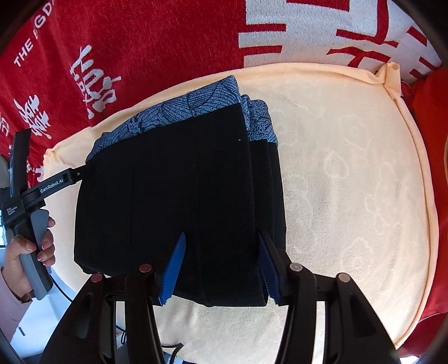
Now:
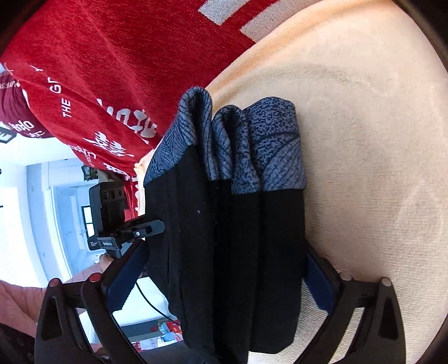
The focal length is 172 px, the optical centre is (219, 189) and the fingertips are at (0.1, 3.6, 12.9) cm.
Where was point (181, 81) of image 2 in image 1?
[176, 68]
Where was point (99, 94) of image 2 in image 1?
[95, 41]
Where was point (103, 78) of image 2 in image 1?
[115, 29]
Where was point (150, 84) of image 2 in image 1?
[158, 56]
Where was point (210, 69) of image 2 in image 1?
[201, 69]
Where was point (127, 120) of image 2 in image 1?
[93, 83]
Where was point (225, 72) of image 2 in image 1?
[210, 76]
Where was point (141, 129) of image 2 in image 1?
[98, 99]
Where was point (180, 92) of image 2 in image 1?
[164, 76]
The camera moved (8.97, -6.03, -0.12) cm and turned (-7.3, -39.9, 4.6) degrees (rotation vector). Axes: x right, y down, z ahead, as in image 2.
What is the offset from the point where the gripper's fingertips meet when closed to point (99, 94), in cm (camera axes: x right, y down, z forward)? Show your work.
Match in image 1: (95, 41)
Lens distortion: too large to triangulate
Depth by eye ~ 16.0 cm
Right of the camera ~ -16.0 cm
Down from the camera ~ -12.7 cm
From the fingertips = (right, down, depth) - fingertips = (-16.0, -12.7, 16.0) - (0.1, 3.6, 12.9) = (-16.1, -16.3, 3.1) cm
Is that point where the fingertips would close? no
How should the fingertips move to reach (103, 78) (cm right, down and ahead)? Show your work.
Match in image 1: (115, 29)
Lens distortion: too large to triangulate
Depth by eye ~ 13.5 cm
Right of the camera ~ -13.7 cm
Down from the camera ~ -13.1 cm
From the fingertips = (right, down, depth) - fingertips = (-13.7, -13.1, 13.5) - (0.1, 3.6, 12.9) = (-13.8, -16.7, 0.6) cm
Is that point where the fingertips would close? no
